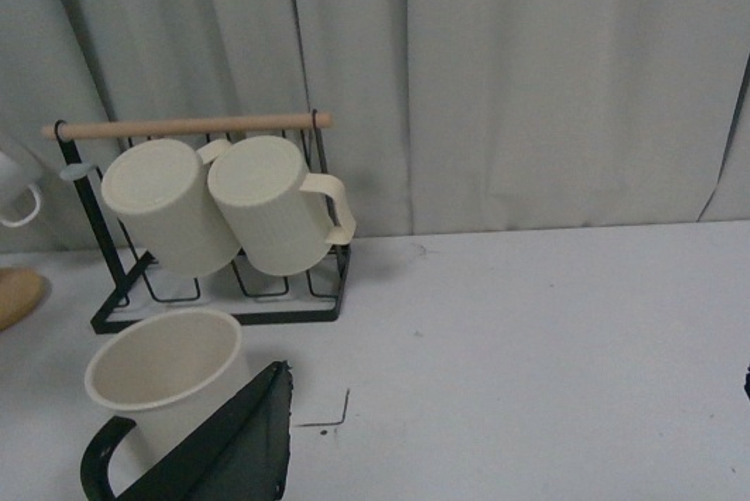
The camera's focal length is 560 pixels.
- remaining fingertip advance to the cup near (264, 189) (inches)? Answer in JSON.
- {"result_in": 12.0}
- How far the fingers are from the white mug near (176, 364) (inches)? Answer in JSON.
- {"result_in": 14.7}
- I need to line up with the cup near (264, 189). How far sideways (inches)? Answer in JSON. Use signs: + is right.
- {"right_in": -5.9}
